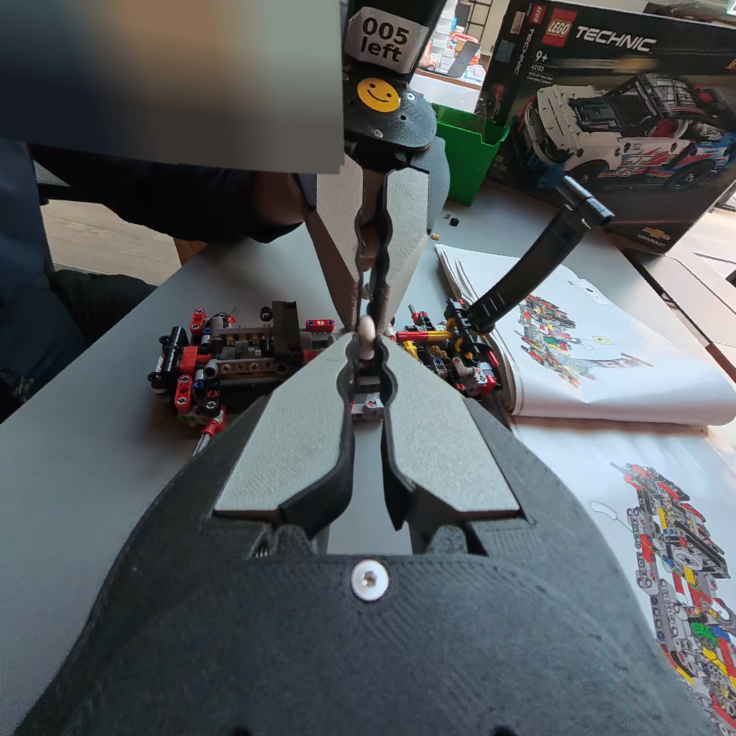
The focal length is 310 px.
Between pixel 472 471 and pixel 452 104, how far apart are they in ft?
3.131

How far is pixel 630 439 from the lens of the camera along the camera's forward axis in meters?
0.240

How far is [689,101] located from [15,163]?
0.822 metres

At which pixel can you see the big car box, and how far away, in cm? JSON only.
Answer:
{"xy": [613, 99], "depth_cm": 51.3}

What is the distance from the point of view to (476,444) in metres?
0.080

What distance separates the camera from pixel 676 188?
512mm

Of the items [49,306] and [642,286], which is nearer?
[49,306]

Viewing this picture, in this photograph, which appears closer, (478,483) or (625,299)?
(478,483)

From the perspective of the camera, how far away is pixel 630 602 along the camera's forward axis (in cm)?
5.1

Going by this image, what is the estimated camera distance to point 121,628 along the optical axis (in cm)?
4.7

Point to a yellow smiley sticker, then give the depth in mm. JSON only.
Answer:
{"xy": [378, 96], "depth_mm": 178}

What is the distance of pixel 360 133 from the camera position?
168 mm

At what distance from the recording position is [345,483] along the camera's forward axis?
0.076m

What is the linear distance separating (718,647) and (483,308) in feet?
0.714

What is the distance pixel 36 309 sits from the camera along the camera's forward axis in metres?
0.273

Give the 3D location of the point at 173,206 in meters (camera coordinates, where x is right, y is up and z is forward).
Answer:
(-0.192, 0.160, 0.305)

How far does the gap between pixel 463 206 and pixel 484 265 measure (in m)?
0.231

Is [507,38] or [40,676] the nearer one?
[40,676]

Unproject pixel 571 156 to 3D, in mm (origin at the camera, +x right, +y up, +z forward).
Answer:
(384, 398, 582)
